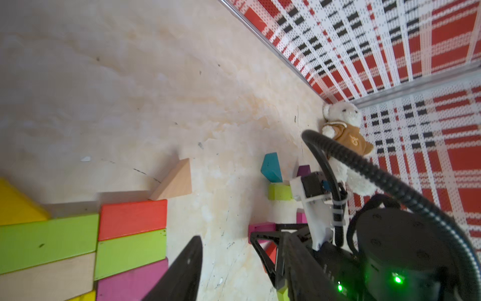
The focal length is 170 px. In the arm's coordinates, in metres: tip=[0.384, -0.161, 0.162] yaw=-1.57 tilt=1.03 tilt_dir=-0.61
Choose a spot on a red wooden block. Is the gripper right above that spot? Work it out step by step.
Red wooden block: at (126, 218)
Where the gripper would land: (159, 226)
Gap right in the picture ≈ -0.033 m
Gap up in the picture ≈ 0.008 m
Picture right, in the arm's axes = (cos(yaw), sin(yaw)) = (cos(-1.57), sin(-1.57)) = (0.001, -1.000)
Picture up, in the arm's axes = (-sin(yaw), cos(yaw)) = (1.000, 0.001)
Move = gap right × picture right + gap up × picture up = -0.033 × (0.001, -1.000) + 0.008 × (1.000, 0.001) = (0.008, 0.033) m
Target = tip + move = (0.384, -0.161) + (0.008, 0.033) = (0.392, -0.128) m
Length of the move = √(0.008² + 0.033²) = 0.034 m
Lined up (within 0.02 m)? 0.034 ≥ 0.02, so no
